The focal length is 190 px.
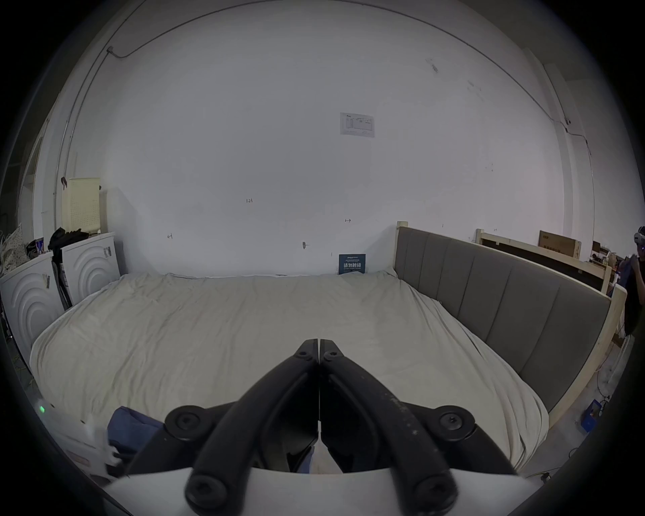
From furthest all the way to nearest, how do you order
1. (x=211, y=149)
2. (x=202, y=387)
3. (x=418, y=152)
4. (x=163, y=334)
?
(x=418, y=152), (x=211, y=149), (x=163, y=334), (x=202, y=387)

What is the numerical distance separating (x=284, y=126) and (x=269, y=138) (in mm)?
122

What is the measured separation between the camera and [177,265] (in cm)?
112.9

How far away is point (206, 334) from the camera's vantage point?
1.733ft

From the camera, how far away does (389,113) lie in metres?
1.01

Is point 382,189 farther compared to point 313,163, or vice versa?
point 382,189

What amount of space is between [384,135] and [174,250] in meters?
1.66

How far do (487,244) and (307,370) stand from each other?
180.3 centimetres

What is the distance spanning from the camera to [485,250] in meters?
0.46

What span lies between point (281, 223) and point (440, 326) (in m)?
0.99

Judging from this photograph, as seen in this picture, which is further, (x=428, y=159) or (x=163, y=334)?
(x=428, y=159)

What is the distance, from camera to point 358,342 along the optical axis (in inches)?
21.04

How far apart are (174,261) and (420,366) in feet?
5.06

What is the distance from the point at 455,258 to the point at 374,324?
391mm

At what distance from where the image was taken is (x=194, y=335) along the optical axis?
51.0 centimetres

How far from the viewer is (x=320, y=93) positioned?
3.082 ft

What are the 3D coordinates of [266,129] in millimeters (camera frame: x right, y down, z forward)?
(-348, -800, 978)

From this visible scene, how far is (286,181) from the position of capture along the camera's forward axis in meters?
1.08

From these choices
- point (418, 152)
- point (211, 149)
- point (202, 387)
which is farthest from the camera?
point (418, 152)

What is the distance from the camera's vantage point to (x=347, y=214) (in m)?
1.16

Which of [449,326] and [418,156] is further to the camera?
[418,156]

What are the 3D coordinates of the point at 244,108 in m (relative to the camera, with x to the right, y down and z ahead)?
(-0.507, -0.973, 0.918)

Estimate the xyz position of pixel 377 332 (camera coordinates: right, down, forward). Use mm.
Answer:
(177, 241, 574)
